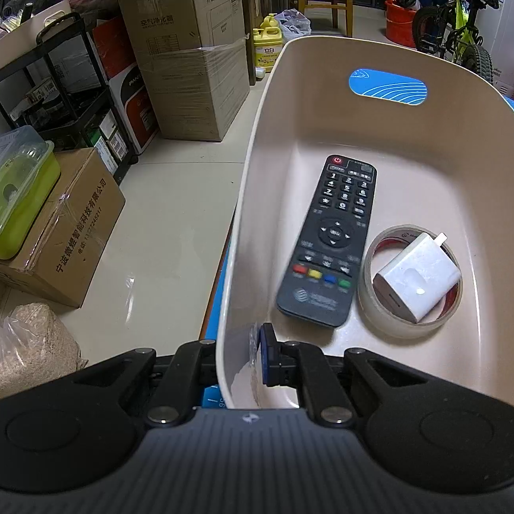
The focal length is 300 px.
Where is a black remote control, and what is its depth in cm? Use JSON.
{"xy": [317, 290], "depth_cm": 18.7}
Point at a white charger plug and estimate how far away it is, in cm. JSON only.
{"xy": [412, 284], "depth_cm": 18.0}
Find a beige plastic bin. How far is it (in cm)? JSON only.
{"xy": [458, 163], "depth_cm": 24.1}
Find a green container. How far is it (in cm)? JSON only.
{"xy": [3, 186], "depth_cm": 53.0}
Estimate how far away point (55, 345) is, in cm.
55.0
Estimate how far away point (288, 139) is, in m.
0.249
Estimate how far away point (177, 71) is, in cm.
75.4
